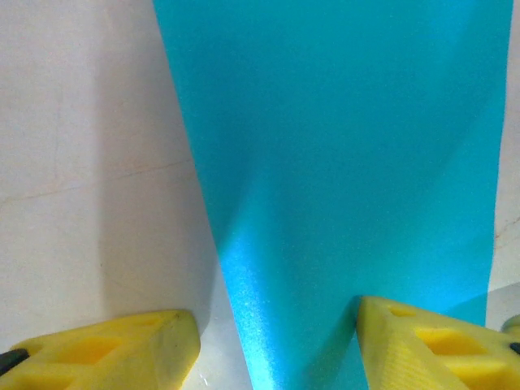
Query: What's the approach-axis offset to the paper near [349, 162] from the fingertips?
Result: 8 millimetres.
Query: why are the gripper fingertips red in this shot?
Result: They aren't red, the fingertips are yellow.
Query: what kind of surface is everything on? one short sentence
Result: It's a pale, off-white surface with faint crack-like lines.
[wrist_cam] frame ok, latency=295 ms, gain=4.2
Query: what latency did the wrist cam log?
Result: 295 ms
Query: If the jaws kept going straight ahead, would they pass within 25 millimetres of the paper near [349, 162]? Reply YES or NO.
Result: NO.
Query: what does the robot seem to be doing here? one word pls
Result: Grasping
